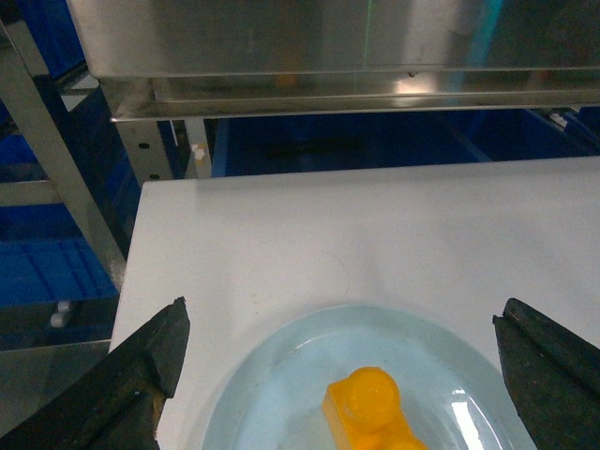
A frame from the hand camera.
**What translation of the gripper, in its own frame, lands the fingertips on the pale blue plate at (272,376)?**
29 millimetres to the left, 117 millimetres down, 77 millimetres forward

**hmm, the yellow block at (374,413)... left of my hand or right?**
Right

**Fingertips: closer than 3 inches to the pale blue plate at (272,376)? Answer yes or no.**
No

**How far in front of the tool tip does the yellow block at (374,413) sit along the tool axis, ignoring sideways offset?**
About 27 millimetres

